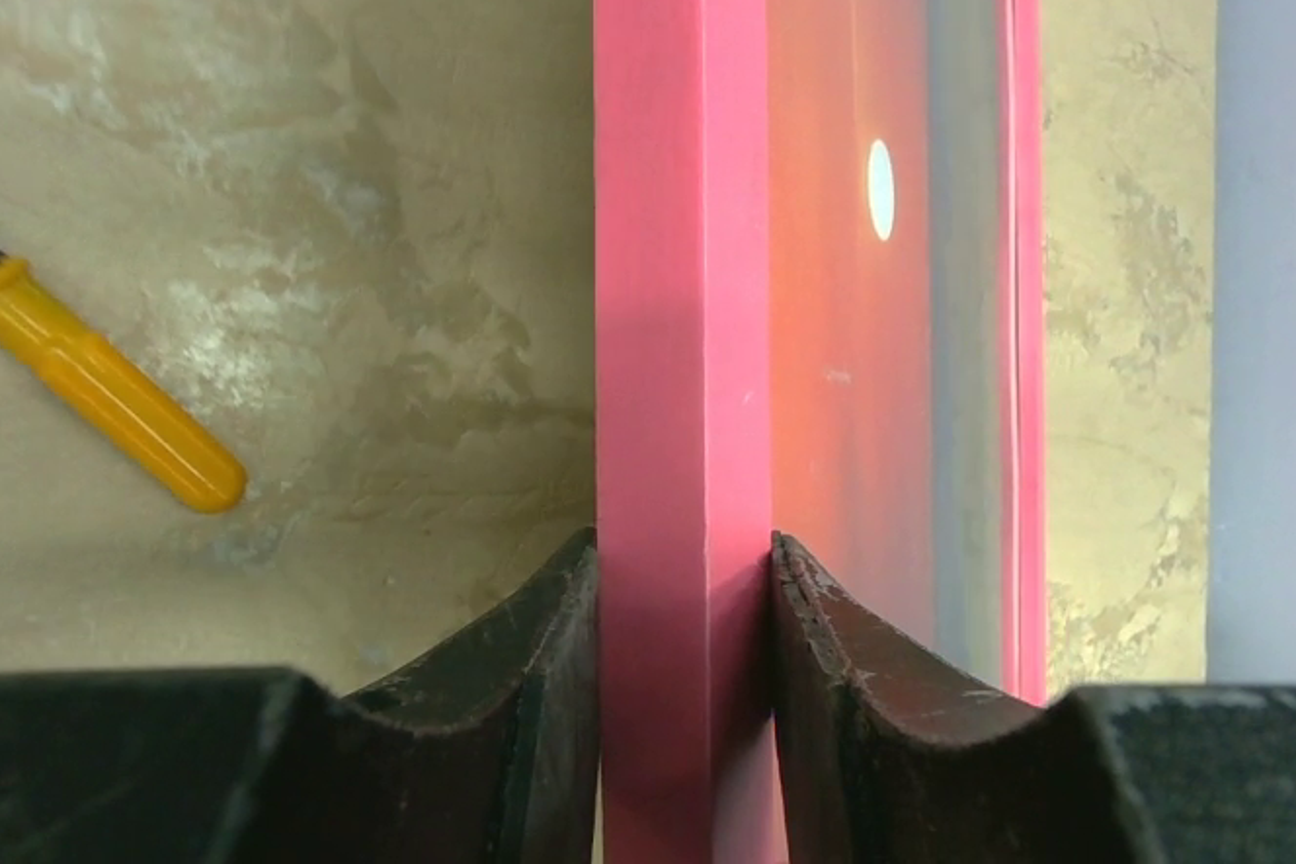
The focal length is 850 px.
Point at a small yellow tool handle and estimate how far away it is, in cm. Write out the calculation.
Location: (0, 299)
Opposite edges: (80, 415), (126, 359)
Size in pixels = sqrt((126 - 80)^2 + (415 - 359)^2) = 72 px
True size ≈ 1.6 cm
Depth = focal length * true size / size in pixels = 850 * 1.6 / 72 = 18.9 cm
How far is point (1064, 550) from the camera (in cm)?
44.9
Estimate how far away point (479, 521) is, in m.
0.263
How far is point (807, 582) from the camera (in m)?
0.116
